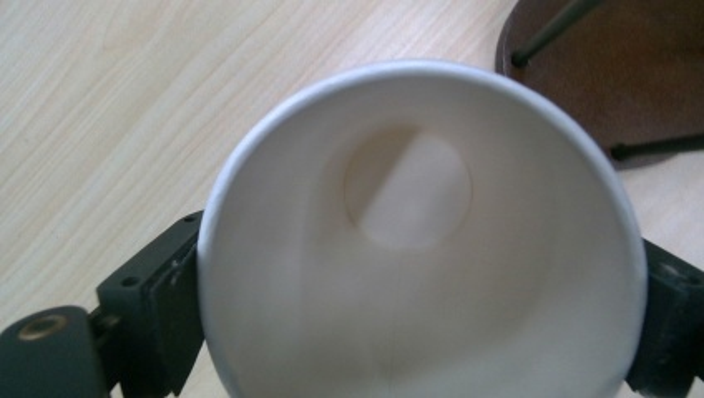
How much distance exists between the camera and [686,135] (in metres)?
0.168

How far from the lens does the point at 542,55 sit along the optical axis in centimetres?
17.1

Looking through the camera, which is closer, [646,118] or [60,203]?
[646,118]

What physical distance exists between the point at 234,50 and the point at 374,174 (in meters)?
0.109

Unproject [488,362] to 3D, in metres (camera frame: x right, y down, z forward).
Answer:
(0.032, 0.038, 0.083)

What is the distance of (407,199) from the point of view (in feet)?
0.486

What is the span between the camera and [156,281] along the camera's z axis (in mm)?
62

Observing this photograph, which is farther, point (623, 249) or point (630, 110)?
point (630, 110)

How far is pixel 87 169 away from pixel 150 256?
16.9 cm

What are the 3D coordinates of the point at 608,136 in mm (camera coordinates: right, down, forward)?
(121, -30, 169)

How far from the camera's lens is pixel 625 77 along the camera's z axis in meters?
0.168

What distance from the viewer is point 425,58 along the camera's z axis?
18.9cm

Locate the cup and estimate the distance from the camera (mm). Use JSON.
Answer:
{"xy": [415, 247], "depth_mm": 148}

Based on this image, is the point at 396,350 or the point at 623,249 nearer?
the point at 623,249

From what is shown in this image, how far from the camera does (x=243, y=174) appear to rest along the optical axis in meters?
0.070

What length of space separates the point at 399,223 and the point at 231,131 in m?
0.103

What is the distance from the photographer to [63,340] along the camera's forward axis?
2.06 inches

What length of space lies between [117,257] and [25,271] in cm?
5.3
